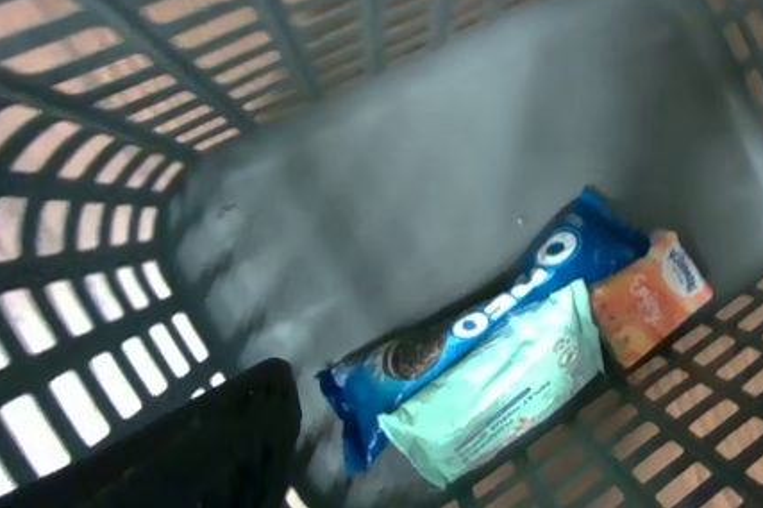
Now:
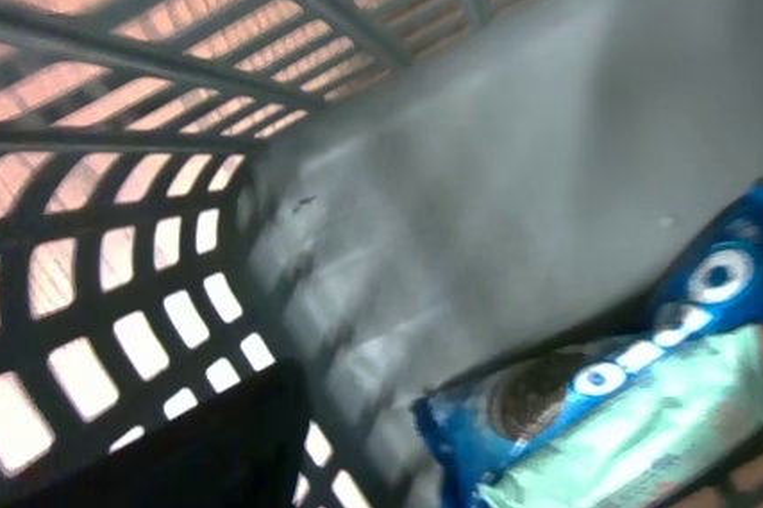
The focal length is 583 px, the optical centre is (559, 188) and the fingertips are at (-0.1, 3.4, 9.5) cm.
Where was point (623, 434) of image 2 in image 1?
[490, 371]
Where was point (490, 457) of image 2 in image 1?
[387, 397]
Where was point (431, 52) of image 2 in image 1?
[337, 90]
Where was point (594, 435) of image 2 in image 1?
[468, 374]
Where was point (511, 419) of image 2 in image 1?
[403, 365]
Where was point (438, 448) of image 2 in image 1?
[340, 406]
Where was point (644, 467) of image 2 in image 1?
[507, 393]
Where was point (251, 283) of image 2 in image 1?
[175, 277]
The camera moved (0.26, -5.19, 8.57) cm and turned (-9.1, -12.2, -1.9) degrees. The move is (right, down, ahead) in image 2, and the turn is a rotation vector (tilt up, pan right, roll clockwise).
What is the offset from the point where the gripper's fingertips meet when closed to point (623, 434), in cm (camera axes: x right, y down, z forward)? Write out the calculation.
Match in image 1: (490, 371)
Lens distortion: small
Corrected for the turn = (490, 371) rotated by (9.1, 12.2, 1.9) degrees = (611, 272)
Shift in y = 272 - 434 = -162 px
Pixels from centre = 272 - 188 = 84 px
Depth = (focal length * move down - pixels from centre * move ahead) / shift = (583 * (-5.19) - 84 * 8.57) / (-162) = (-3025.77 - 719.88) / (-162) = -3745.65 / (-162) = 23.1 cm
Right of the camera = (x - centre x) * depth / focal length = (623 - 559) * 23.1 / 583 = 2.5 cm
Down from the camera = (y - centre y) * depth / focal length = (434 - 188) * 23.1 / 583 = 9.7 cm
Offset = (right, down, depth) - fingertips = (2.5, 9.7, 23.1) - (-0.1, 3.4, 9.5) = (2.6, 6.3, 13.6) cm
Between the fingers? no
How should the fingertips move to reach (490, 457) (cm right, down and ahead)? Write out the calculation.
Match in image 1: (387, 397)
Lens distortion: small
Corrected for the turn = (387, 397) rotated by (9.1, 12.2, 1.9) degrees = (515, 288)
Shift in y = 288 - 457 = -169 px
Pixels from centre = 288 - 188 = 100 px
Depth = (focal length * move down - pixels from centre * move ahead) / shift = (583 * (-5.19) - 100 * 8.57) / (-169) = (-3025.77 - 857) / (-169) = -3882.77 / (-169) = 23.0 cm
Right of the camera = (x - centre x) * depth / focal length = (490 - 559) * 23.0 / 583 = -2.7 cm
Down from the camera = (y - centre y) * depth / focal length = (457 - 188) * 23.0 / 583 = 10.6 cm
Offset = (right, down, depth) - fingertips = (-2.7, 10.6, 23.0) - (-0.1, 3.4, 9.5) = (-2.6, 7.2, 13.5) cm
Between the fingers? no
